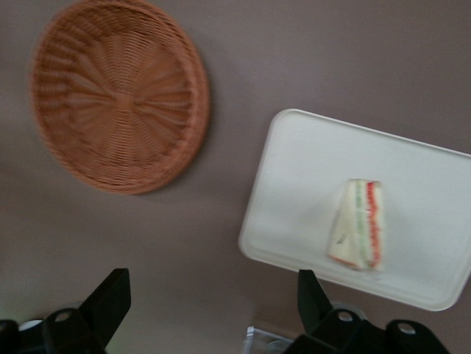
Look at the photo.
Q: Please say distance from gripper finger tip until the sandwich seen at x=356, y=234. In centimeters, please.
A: 38.5 cm.
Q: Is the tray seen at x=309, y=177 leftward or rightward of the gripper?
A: Right.
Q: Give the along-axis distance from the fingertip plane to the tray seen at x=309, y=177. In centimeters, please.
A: 31.5 cm.
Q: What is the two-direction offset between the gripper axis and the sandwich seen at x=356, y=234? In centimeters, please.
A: Right 21.5 cm and down 9.0 cm.
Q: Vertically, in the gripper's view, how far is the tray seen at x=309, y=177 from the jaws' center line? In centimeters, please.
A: Up 0.6 cm.
